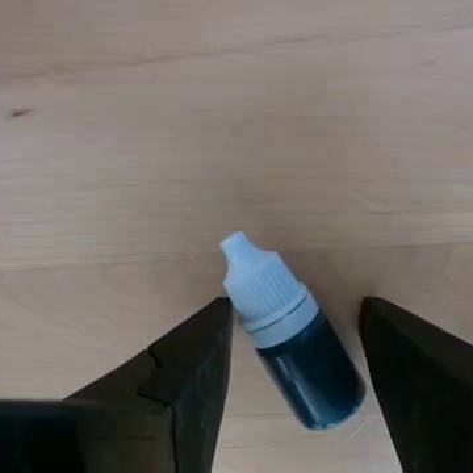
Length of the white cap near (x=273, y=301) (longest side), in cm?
2.8 centimeters
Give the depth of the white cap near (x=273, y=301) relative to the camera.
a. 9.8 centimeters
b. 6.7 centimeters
a.
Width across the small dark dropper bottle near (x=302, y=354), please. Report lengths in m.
0.017 meters
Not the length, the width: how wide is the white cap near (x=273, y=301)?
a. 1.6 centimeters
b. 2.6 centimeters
a.
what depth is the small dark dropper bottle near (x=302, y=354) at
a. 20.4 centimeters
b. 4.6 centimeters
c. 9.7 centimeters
c.
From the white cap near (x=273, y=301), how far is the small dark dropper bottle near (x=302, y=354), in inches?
0.5 inches
